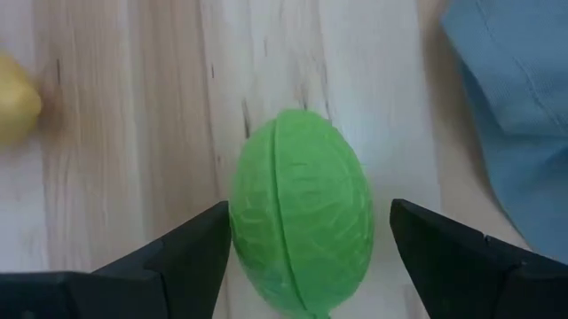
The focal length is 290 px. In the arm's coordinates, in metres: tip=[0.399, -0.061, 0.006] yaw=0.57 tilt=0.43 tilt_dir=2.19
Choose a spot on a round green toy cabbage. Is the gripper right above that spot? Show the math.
Round green toy cabbage: pixel (302, 208)
Where the gripper would land: (312, 210)
Gap right in the image ≈ -0.005 m
Gap up in the image ≈ 0.003 m
Image right, in the arm's axes = (cos(yaw), sin(yaw)) = (cos(0.57), sin(0.57)) = (0.842, 0.540)
Image up, in the arm's axes = (-sin(yaw), cos(yaw)) = (-0.540, 0.842)
Move = gap right * image right + gap up * image up = -0.005 * (0.842, 0.540) + 0.003 * (-0.540, 0.842) = (-0.006, 0.000) m
Target = tip + move = (0.399, -0.061) + (-0.006, 0.000) = (0.393, -0.061) m
Distance to move = sqrt((-0.006)^2 + 0.000^2) = 0.006 m
Lined up (within 0.02 m)? 0.006 < 0.02, so yes
